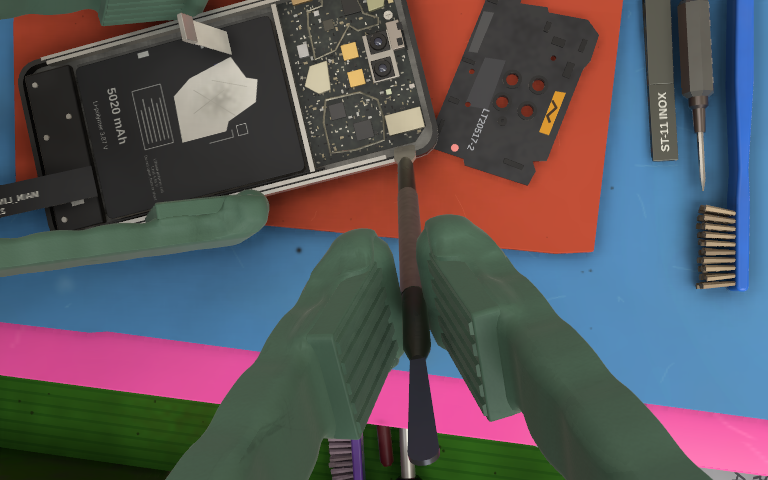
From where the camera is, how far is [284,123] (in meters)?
0.285

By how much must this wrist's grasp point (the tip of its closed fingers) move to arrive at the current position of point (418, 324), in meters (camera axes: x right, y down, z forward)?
(0.001, 0.008, -0.019)

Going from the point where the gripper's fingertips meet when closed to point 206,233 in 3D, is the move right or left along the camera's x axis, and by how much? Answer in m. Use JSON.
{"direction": "left", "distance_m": 0.070}

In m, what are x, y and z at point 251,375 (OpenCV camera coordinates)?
(-0.024, 0.024, 0.132)

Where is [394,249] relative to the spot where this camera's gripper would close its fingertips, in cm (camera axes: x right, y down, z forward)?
(-0.3, -0.6, 11.6)

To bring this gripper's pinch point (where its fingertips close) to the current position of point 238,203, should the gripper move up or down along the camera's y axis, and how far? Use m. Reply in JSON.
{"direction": "up", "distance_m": 0.023}

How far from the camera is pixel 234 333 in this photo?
0.973 feet

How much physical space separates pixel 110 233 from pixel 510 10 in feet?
0.563

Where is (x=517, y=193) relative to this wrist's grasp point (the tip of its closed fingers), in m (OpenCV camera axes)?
(0.045, -0.028, 0.108)

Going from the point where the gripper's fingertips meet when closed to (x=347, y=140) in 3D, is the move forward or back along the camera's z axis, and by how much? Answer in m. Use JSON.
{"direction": "forward", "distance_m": 0.110}

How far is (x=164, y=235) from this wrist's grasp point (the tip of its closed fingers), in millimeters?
113

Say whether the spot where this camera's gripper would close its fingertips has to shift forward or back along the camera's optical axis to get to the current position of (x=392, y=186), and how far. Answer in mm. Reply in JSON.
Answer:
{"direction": "forward", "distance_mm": 113}

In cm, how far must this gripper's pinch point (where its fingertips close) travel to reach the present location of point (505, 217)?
11.7

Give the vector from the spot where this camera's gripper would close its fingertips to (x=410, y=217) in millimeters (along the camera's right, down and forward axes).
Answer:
(1, -16, 35)

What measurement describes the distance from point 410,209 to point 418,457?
0.105m

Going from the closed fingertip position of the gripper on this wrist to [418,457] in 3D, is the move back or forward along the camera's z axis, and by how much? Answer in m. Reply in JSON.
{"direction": "back", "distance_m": 0.053}

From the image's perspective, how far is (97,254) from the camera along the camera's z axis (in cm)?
24.3

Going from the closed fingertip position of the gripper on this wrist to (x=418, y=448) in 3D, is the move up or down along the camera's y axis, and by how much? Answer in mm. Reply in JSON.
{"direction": "down", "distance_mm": 26}

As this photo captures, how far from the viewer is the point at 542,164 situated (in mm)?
284

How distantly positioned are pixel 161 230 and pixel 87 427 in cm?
17.6
